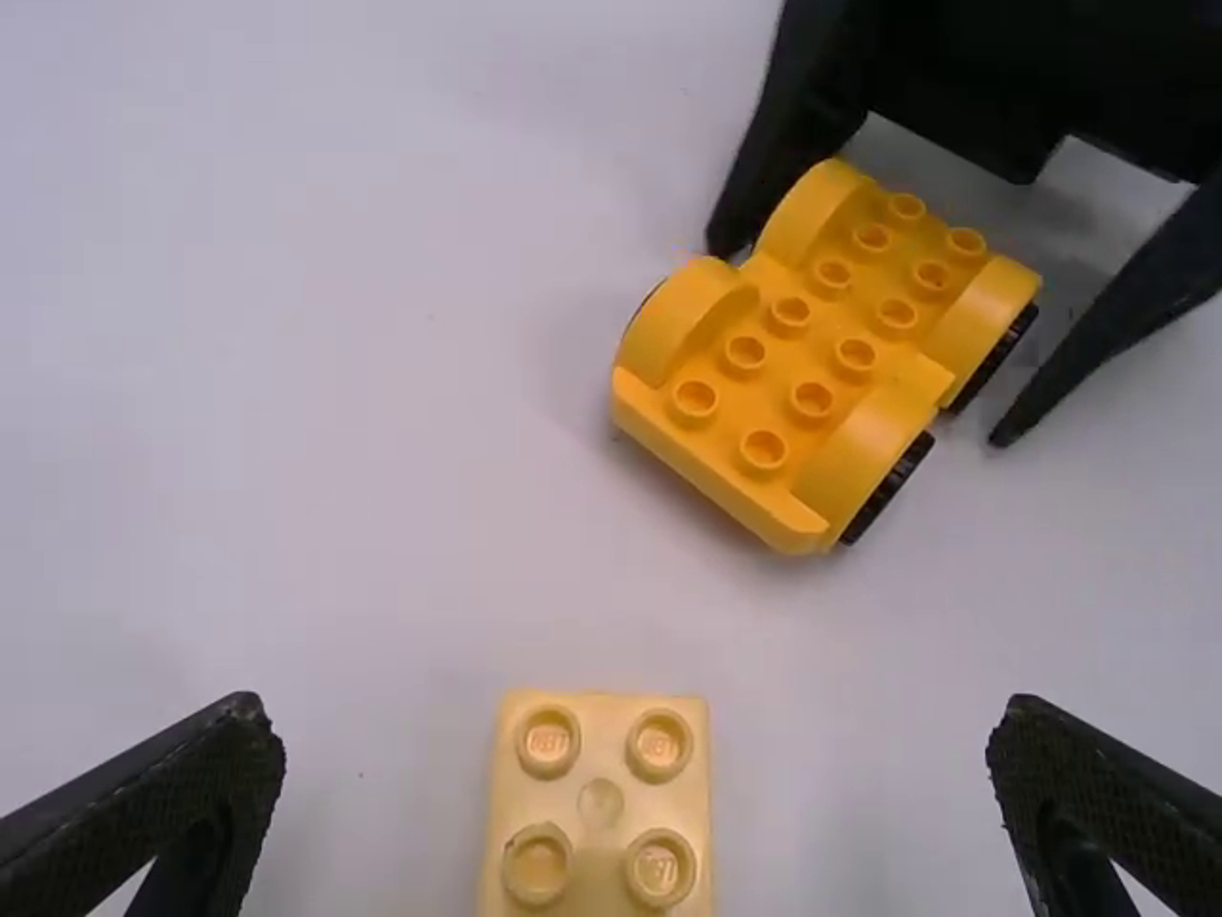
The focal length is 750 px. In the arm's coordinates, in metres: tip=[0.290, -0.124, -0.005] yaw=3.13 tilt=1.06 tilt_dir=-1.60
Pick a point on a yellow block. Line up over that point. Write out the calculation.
Yellow block: pixel (600, 831)
Where the gripper would land: (628, 764)
Gap right in the picture ≈ -0.004 m
Gap up in the picture ≈ -0.009 m
Picture right, in the arm's axes = (cos(yaw), sin(yaw)) = (cos(3.13), sin(3.13)) = (-1.000, 0.012)
Picture up, in the arm's axes = (-sin(yaw), cos(yaw)) = (-0.012, -1.000)
Move = gap right × picture right + gap up × picture up = -0.004 × (-1.000, 0.012) + (-0.009) × (-0.012, -1.000) = (0.004, 0.009) m
Target = tip + move = (0.290, -0.124) + (0.004, 0.009) = (0.294, -0.115) m
Distance to move = √(0.004² + 0.009²) = 0.010 m
Lined up before moving (within 0.02 m)? 0.010 < 0.02, so yes
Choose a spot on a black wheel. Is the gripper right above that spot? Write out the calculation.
Black wheel: pixel (923, 444)
Where the gripper would land: (628, 764)
Gap right in the picture ≈ 0.053 m
Gap up in the picture ≈ 0.056 m
Picture right, in the arm's axes = (cos(yaw), sin(yaw)) = (cos(3.13), sin(3.13)) = (-1.000, 0.012)
Picture up, in the arm's axes = (-sin(yaw), cos(yaw)) = (-0.012, -1.000)
Move = gap right × picture right + gap up × picture up = 0.053 × (-1.000, 0.012) + 0.056 × (-0.012, -1.000) = (-0.054, -0.055) m
Target = tip + move = (0.290, -0.124) + (-0.054, -0.055) = (0.236, -0.179) m
Distance to move = √((-0.054)² + (-0.055)²) = 0.077 m
Lined up (within 0.02 m)? 0.077 ≥ 0.02, so no
